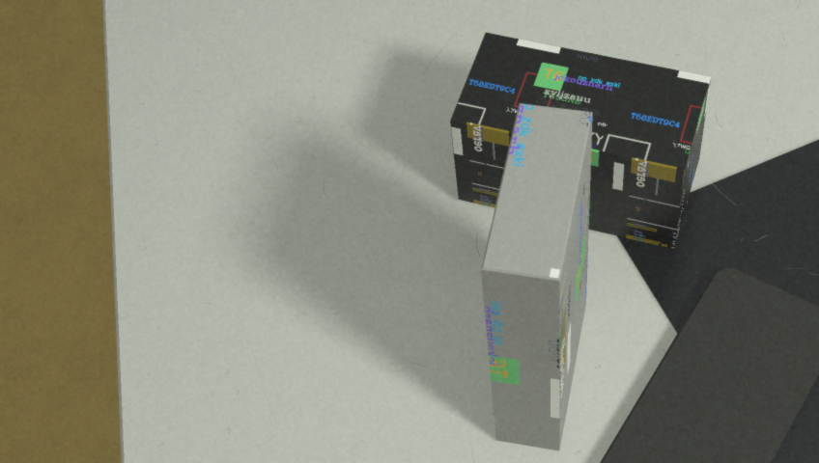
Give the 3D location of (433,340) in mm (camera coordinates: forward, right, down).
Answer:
(750, 13, 59)

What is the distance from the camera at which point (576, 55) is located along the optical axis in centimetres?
75.0

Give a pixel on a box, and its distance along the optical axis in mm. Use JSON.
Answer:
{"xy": [626, 129], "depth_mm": 720}

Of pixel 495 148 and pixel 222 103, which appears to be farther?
pixel 222 103

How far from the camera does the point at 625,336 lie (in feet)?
2.431

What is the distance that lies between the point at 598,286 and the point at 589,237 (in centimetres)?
3.2

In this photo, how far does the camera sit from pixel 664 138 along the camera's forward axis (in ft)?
2.344

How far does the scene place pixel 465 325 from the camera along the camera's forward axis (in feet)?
2.472

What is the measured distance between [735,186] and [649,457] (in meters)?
0.179

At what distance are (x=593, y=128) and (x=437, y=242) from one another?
118 millimetres

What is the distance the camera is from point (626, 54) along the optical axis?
0.846m

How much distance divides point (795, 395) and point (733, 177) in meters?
0.143

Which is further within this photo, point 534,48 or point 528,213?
point 534,48

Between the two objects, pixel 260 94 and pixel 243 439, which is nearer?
pixel 243 439

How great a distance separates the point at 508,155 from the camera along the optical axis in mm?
603

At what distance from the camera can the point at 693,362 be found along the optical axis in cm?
71.8

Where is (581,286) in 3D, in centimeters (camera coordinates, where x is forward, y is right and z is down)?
(70.1, 8.7, 2.8)

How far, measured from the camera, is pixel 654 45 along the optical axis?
0.848 meters
